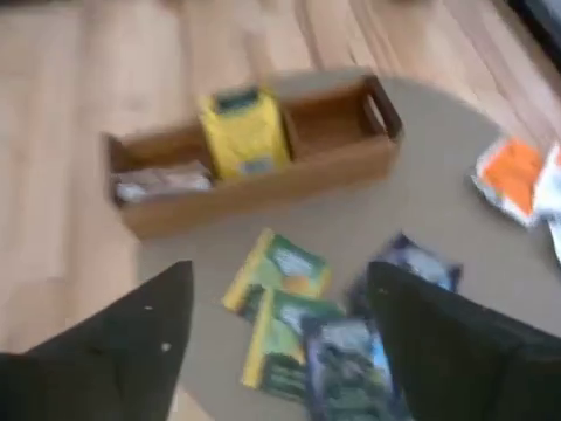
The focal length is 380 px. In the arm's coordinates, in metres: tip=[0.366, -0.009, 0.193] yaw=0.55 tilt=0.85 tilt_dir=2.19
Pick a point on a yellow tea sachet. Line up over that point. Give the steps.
Yellow tea sachet: at (243, 131)
Going straight down, the gripper lands at: (285, 361)
Offset right in the image ≈ -0.028 m
Offset up in the image ≈ 0.185 m
Image right, in the arm's axes = (cos(yaw), sin(yaw)) = (cos(0.55), sin(0.55)) = (0.853, 0.523)
Image up, in the arm's axes = (-sin(yaw), cos(yaw)) = (-0.523, 0.853)
Move = offset right · image right + offset up · image up = -0.028 · (0.853, 0.523) + 0.185 · (-0.523, 0.853) = (-0.121, 0.143) m
Goal = tip + move = (0.366, -0.009) + (-0.121, 0.143) = (0.245, 0.134) m
Distance to move = √((-0.121)² + 0.143²) = 0.187 m
Already lined up (within 0.02 m)? 0.187 ≥ 0.02, so no
